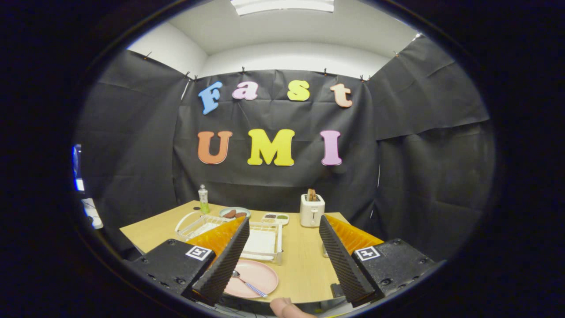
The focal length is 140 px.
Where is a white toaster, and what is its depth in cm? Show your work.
Position in the image: (312, 208)
Edge pixels: (299, 210), (324, 210)
Size in pixels = 324 - 299 = 25 px
Physical size ≈ 12.8 cm
Distance from the camera = focal length * physical size / size in pixels = 140 * 12.8 / 25 = 71.7 cm
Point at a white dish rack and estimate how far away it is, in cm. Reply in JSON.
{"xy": [263, 245], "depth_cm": 48.0}
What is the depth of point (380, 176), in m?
0.957
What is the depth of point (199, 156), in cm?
101.6
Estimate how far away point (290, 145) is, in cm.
105.2
